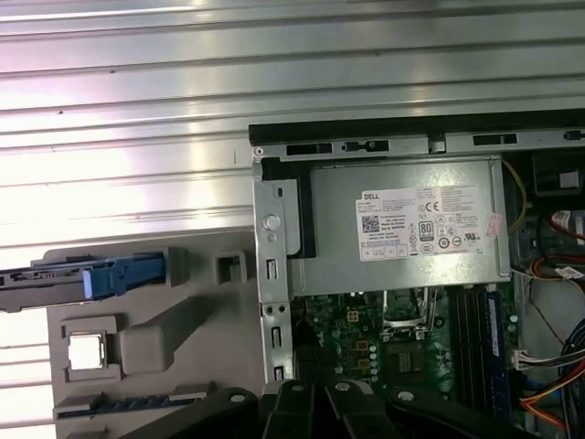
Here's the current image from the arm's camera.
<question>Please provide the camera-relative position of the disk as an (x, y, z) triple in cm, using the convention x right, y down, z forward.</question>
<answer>[-11.4, 3.1, 21.7]</answer>
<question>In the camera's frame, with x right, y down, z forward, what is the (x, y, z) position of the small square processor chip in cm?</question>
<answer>[-19.7, 12.5, 34.9]</answer>
